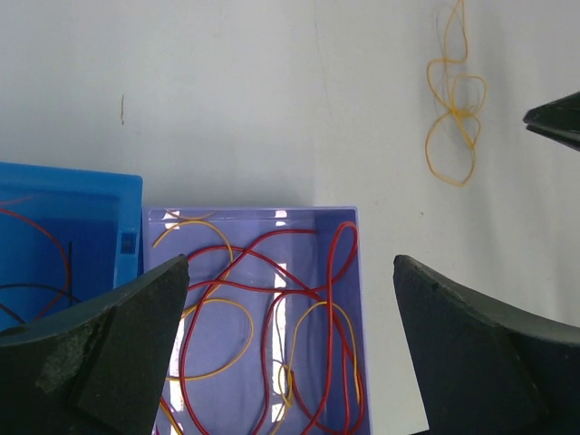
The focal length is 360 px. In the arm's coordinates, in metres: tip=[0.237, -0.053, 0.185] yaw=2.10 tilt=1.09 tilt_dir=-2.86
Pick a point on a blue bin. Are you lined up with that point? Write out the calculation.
Blue bin: at (89, 210)
Going straight down, the gripper lands at: (206, 269)
Error right in the image ≈ -0.087 m
Error up in the image ≈ 0.037 m
Image right, in the arm's axes = (cos(yaw), sin(yaw)) = (cos(2.10), sin(2.10)) = (-0.505, 0.863)
Image up, in the arm's axes = (-sin(yaw), cos(yaw)) = (-0.863, -0.505)
Move = error right · image right + error up · image up = -0.087 · (-0.505, 0.863) + 0.037 · (-0.863, -0.505) = (0.012, -0.094) m
New position = tip + move = (0.237, -0.053) + (0.012, -0.094) = (0.249, -0.147) m
Distance to move = √(0.012² + (-0.094)²) = 0.095 m
Lined up (within 0.02 m)? 0.095 ≥ 0.02, so no
